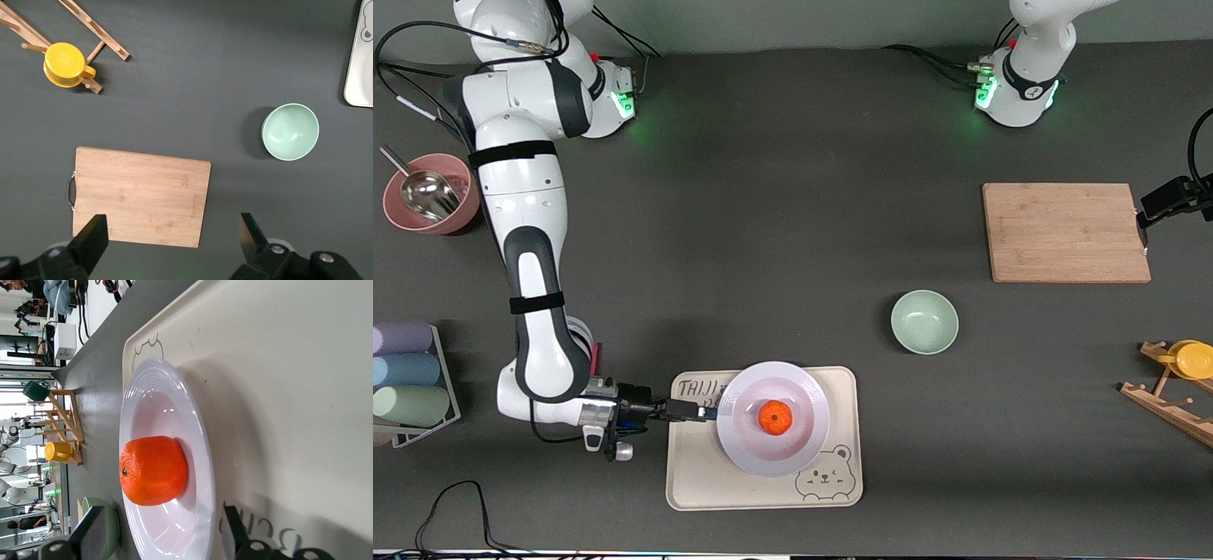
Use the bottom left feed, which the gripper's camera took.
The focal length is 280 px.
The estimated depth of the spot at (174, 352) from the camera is 29.2 centimeters.
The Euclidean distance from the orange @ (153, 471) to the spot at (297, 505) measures 12.5 centimeters.
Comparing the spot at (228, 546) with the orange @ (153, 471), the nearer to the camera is the spot at (228, 546).
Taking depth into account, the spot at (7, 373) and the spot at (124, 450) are 127.0 centimeters apart.
